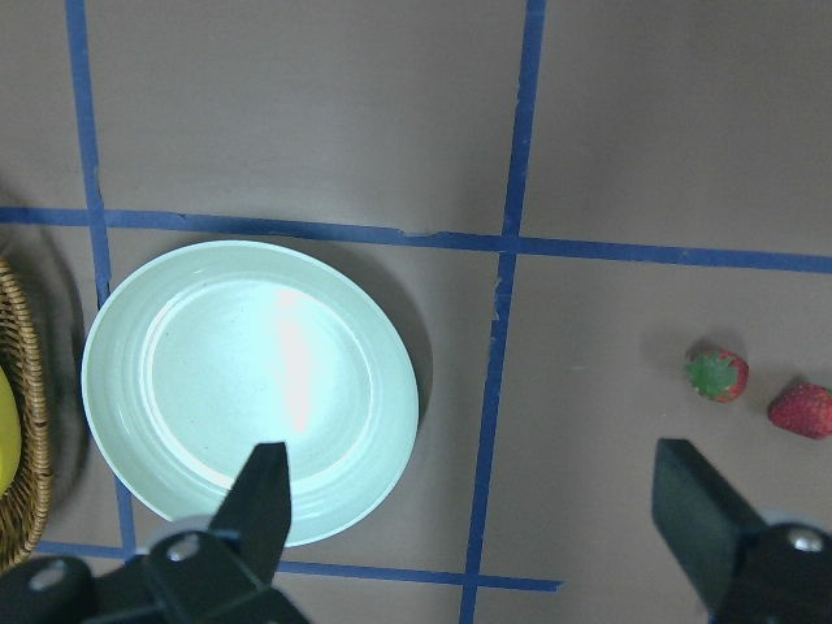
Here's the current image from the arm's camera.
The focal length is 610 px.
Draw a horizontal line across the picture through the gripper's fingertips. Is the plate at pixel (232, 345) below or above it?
Above
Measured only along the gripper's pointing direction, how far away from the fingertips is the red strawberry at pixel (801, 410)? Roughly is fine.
188 mm
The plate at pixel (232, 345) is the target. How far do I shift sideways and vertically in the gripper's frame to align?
Left 132 mm; down 24 mm
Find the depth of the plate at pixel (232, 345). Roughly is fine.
364 mm
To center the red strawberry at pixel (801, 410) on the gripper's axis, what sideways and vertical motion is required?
Right 201 mm; down 58 mm
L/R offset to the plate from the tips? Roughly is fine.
Left 132 mm
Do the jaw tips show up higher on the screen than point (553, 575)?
Yes
